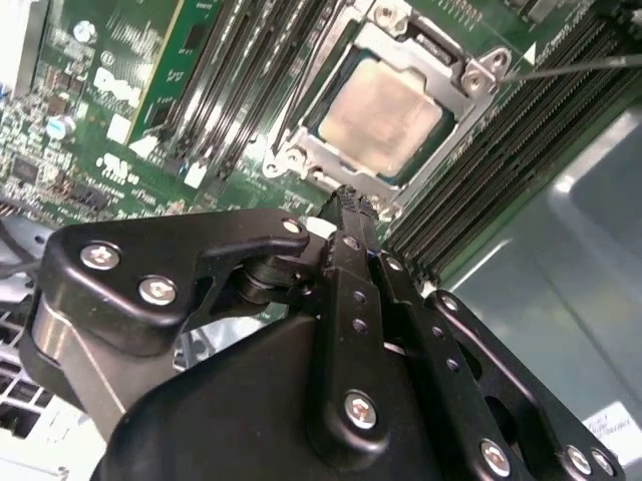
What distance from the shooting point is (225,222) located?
0.099 meters

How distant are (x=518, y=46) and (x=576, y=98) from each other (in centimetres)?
3.7

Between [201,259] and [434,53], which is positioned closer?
[201,259]

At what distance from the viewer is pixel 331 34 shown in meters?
0.158

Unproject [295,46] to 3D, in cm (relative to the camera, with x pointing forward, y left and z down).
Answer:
(16.1, 1.0, -7.8)

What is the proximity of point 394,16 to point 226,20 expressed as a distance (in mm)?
65

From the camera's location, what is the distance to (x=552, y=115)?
0.577ft

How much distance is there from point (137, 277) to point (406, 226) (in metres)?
0.159

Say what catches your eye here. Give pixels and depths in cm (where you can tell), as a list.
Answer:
- thin wire lever [577,66]
- cpu cover [312,149]: 18.0 cm

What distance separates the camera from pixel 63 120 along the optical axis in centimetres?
17.7

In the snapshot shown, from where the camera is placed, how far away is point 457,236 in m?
0.212

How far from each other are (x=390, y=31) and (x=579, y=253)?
0.392 feet

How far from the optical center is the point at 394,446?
0.218ft

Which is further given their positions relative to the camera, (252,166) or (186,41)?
(252,166)

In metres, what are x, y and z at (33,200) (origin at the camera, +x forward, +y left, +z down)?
(0.203, 0.148, -0.020)

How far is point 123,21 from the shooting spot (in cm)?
15.7

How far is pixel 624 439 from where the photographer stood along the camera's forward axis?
123 mm

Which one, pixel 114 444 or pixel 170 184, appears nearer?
pixel 114 444
